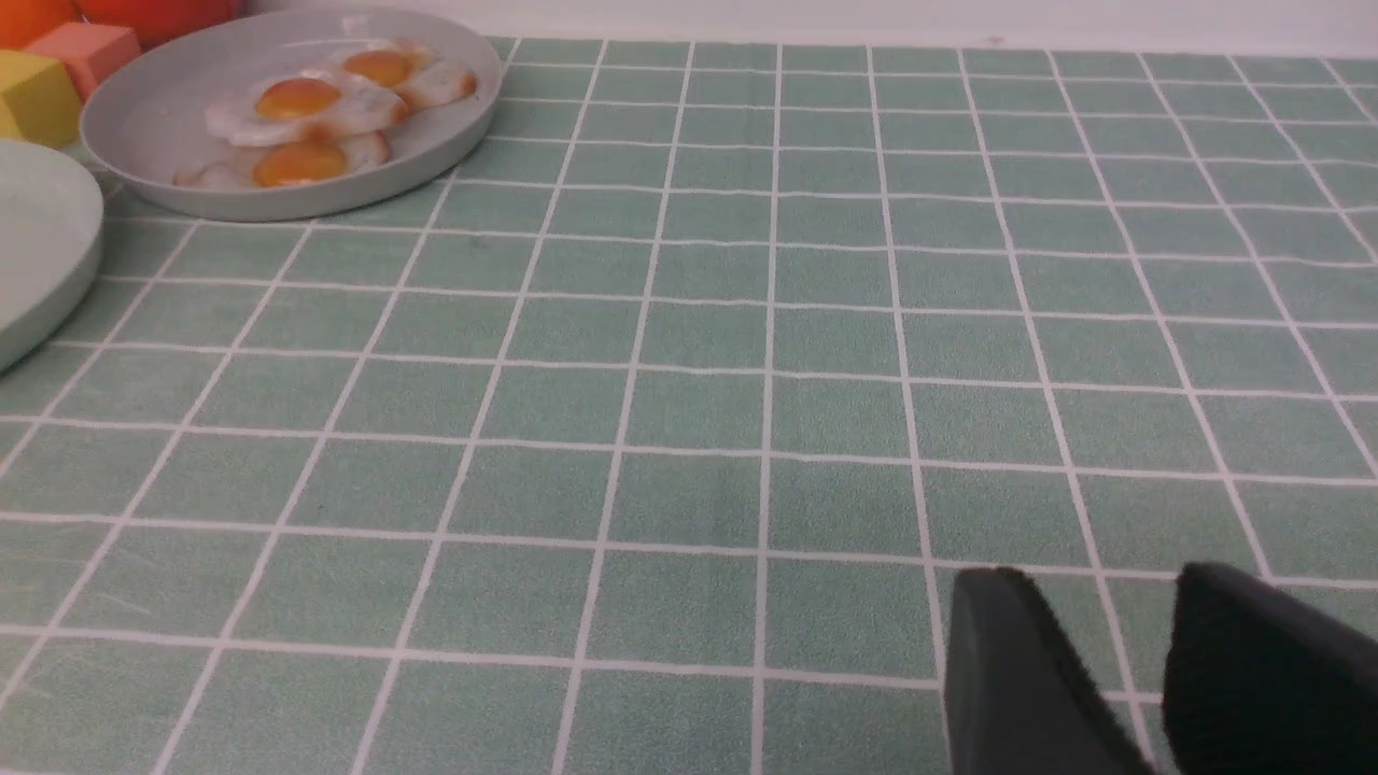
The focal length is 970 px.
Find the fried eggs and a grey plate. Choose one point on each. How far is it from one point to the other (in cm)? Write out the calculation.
Fried eggs: pixel (292, 102), depth ≈ 44.9 cm
Grey plate: pixel (139, 130), depth ≈ 45.3 cm
Offset in the image plane ≈ 7.4 cm
Depth offset = 45.3 - 44.9 = 0.4 cm
Distance = √(offset in the image plane² + depth offset²) = √(7.4² + 0.4²) = 7.4 cm
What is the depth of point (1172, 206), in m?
0.417
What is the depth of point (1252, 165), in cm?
44.0
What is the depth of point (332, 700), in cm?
25.3
